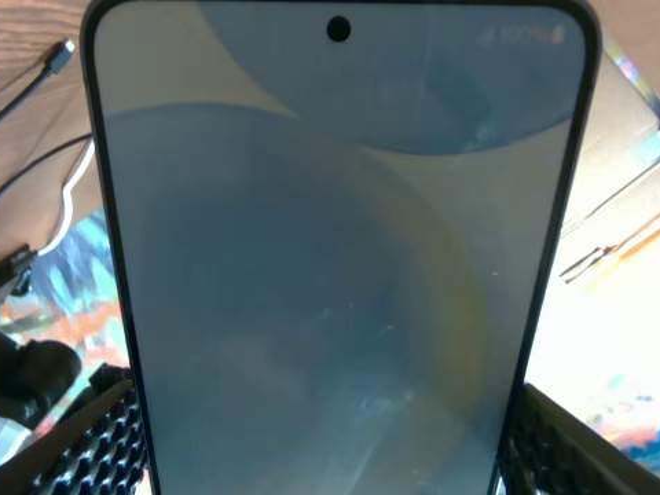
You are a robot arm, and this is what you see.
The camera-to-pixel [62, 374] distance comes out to 0.48m.
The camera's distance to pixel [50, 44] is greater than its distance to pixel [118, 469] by 0.21m.
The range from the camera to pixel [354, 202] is 0.08m.
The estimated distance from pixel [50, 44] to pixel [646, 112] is 0.95m.
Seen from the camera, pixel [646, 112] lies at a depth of 0.84m.
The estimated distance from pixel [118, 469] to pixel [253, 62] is 0.09m.
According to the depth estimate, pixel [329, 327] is 0.09m from the camera.
